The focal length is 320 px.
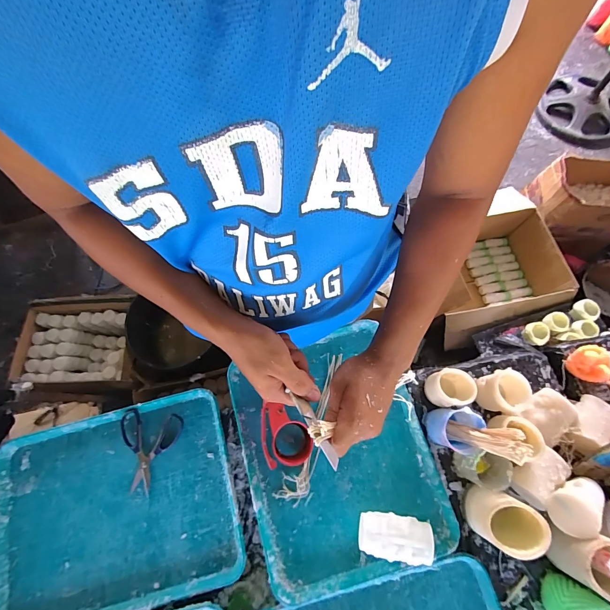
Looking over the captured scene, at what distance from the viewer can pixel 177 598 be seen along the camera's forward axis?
1.822 ft

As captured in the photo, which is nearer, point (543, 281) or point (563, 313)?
point (563, 313)

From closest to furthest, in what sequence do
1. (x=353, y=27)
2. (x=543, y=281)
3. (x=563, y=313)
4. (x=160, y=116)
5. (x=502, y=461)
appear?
(x=353, y=27), (x=160, y=116), (x=502, y=461), (x=563, y=313), (x=543, y=281)

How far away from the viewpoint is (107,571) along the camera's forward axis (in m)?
0.581

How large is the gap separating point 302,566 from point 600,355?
681 mm

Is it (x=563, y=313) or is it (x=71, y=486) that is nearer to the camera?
(x=71, y=486)

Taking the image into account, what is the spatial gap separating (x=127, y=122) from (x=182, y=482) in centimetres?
63.6

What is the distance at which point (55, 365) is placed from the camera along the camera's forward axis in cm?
115.4

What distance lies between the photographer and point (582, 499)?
530 mm

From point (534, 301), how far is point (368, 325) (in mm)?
904

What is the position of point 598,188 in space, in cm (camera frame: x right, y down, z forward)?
(119.0, -47.2, 131.9)

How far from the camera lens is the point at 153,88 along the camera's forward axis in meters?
0.196

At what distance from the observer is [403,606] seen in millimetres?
560

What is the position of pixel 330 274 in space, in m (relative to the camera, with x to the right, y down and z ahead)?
(0.029, -0.035, 0.368)

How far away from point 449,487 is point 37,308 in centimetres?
142.4

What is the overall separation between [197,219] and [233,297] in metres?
0.116

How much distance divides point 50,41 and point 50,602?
832 millimetres

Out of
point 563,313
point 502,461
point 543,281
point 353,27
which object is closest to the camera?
point 353,27

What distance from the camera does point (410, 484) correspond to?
2.031ft

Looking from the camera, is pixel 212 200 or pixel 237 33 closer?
pixel 237 33

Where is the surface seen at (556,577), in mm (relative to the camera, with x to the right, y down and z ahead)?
(423, 458, 548)

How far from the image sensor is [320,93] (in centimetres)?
19.8

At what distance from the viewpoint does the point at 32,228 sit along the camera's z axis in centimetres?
158.0
